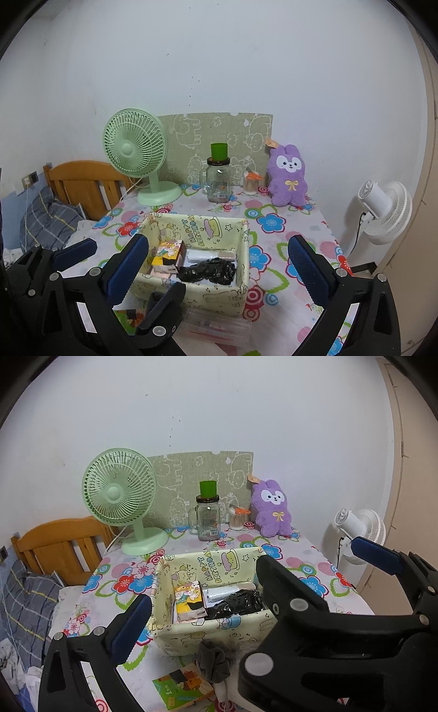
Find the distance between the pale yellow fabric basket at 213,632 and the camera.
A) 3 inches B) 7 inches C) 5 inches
B) 7 inches
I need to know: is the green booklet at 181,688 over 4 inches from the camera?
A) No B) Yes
B) Yes
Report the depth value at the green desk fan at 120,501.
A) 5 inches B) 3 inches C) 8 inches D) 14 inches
D) 14 inches
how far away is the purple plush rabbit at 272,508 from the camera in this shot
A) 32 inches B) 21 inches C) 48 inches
B) 21 inches
